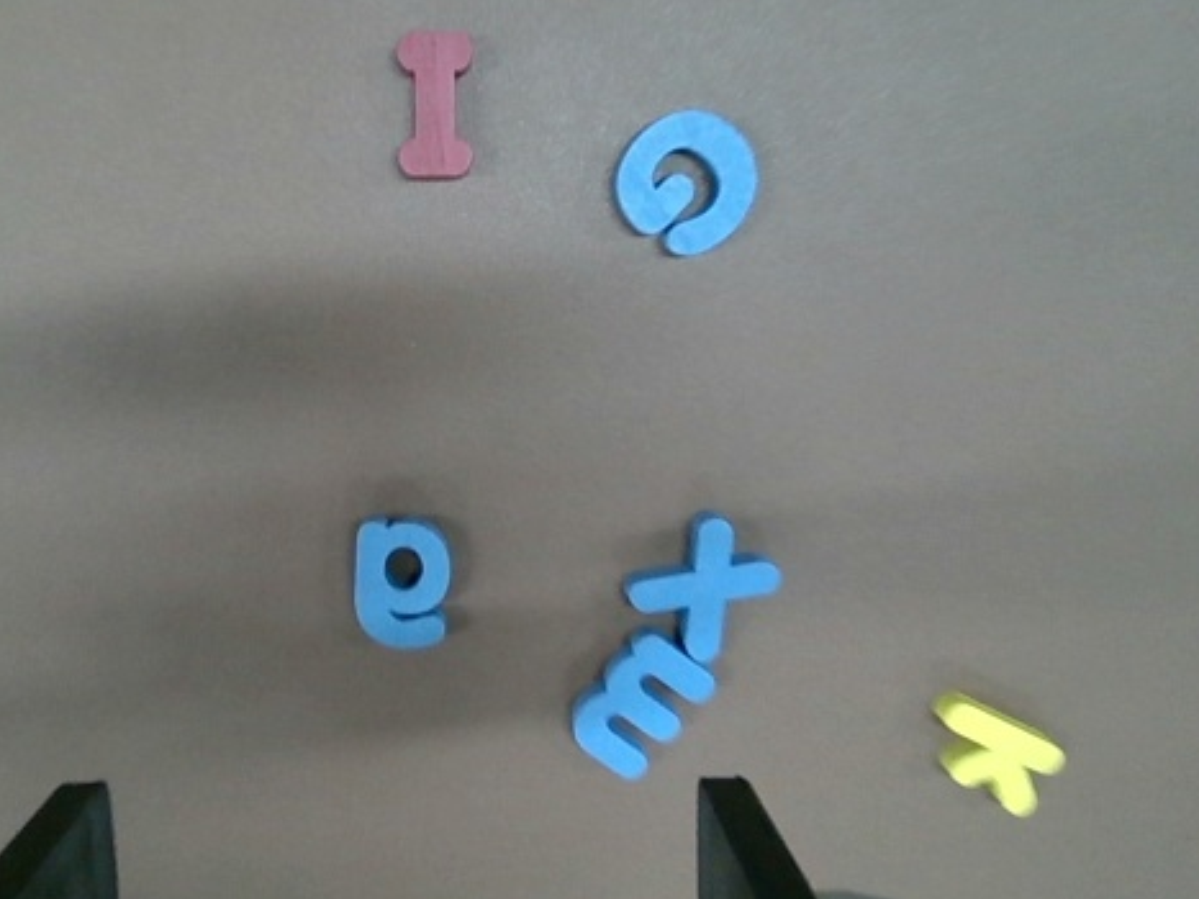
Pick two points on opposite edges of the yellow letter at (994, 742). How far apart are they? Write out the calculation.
True size ~ 2.2 cm
Opposite edges: (969, 787), (1009, 716)
Size in pixels = sqrt((1009 - 969)**2 + (787 - 716)**2) = 81 px
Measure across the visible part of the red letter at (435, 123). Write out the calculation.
True size ~ 3.3 cm
Opposite edges: (435, 32), (435, 178)
Size in pixels = 178 - 32 = 146 px
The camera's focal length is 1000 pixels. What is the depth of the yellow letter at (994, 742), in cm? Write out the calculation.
Depth = focal length * true size / size in pixels = 1000 * 2.2 / 81 = 27.2 cm
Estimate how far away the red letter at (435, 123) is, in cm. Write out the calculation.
Depth = focal length * true size / size in pixels = 1000 * 3.3 / 146 = 22.6 cm
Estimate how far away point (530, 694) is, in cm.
26.4
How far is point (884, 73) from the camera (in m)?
0.232
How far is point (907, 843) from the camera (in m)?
0.272
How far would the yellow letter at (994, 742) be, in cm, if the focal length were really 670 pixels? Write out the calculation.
Depth = focal length * true size / size in pixels = 670 * 2.2 / 81 = 18.2 cm
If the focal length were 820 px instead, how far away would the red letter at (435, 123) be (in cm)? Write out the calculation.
Depth = focal length * true size / size in pixels = 820 * 3.3 / 146 = 18.5 cm
